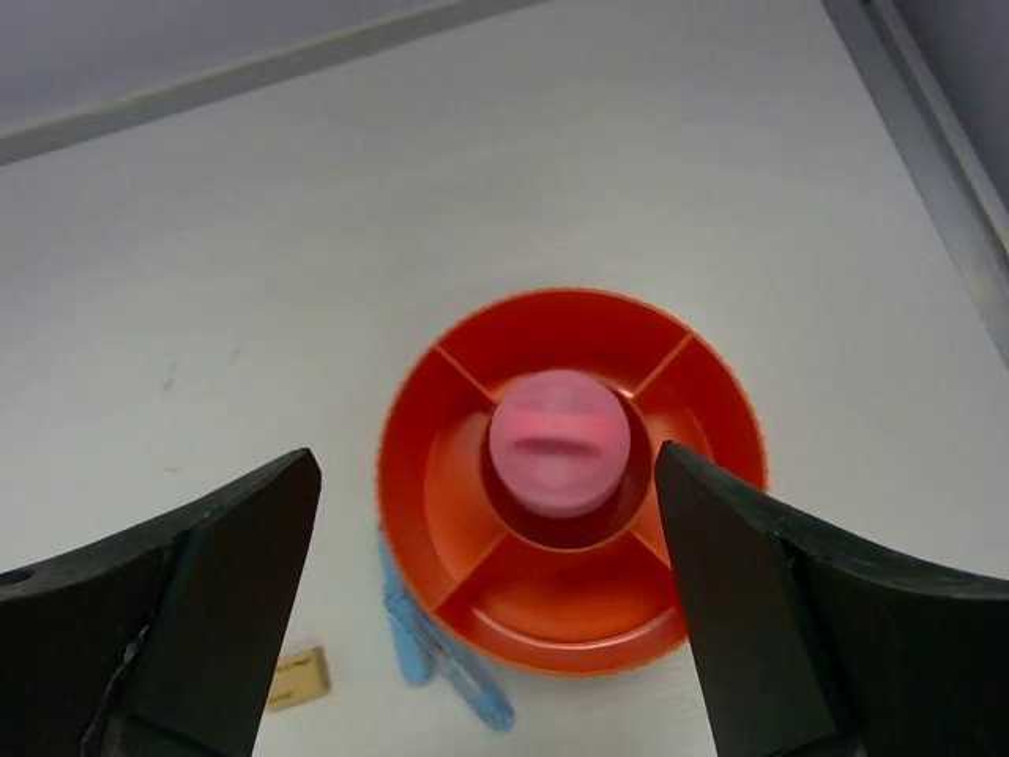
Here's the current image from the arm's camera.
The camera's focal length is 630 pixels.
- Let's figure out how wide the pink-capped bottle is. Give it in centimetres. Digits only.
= 4.6
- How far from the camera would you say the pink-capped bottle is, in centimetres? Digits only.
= 18.9
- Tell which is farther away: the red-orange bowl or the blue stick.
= blue stick
